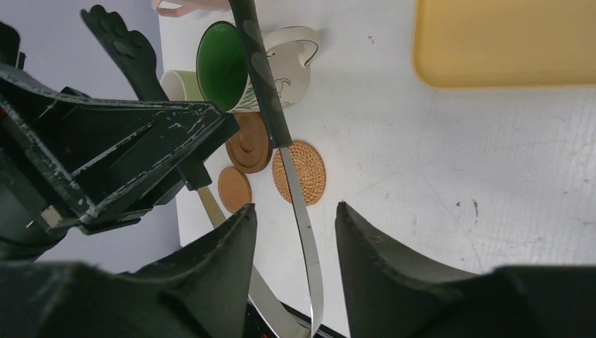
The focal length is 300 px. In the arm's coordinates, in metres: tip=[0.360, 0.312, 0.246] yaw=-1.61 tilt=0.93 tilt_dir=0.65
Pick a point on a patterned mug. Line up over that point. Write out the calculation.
Patterned mug: pixel (222, 73)
Going straight down, the gripper lands at: (439, 154)
Error right in the picture ≈ -0.248 m
Error up in the picture ≈ 0.090 m
Picture right, in the arm's axes = (cos(yaw), sin(yaw)) = (cos(-1.61), sin(-1.61)) = (-0.039, -0.999)
Picture up, in the arm's axes = (-sin(yaw), cos(yaw)) = (0.999, -0.039)
Move = error right · picture right + error up · picture up = -0.248 · (-0.039, -0.999) + 0.090 · (0.999, -0.039) = (0.100, 0.244) m
Goal = tip + move = (0.360, 0.312) + (0.100, 0.244) = (0.460, 0.556) m
Length of the move = √(0.100² + 0.244²) = 0.264 m
Lined up before moving (within 0.02 m)? 0.264 ≥ 0.02, so no
